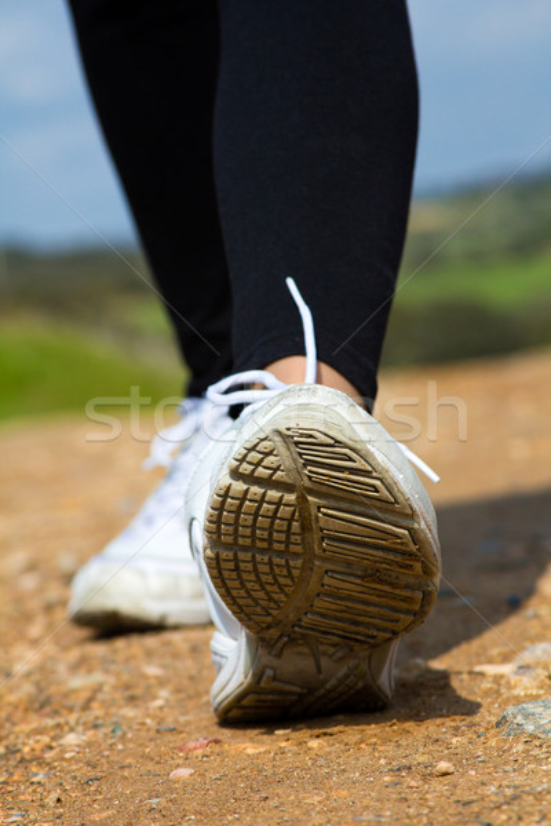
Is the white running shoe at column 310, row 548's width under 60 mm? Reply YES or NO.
NO
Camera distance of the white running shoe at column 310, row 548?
474 mm
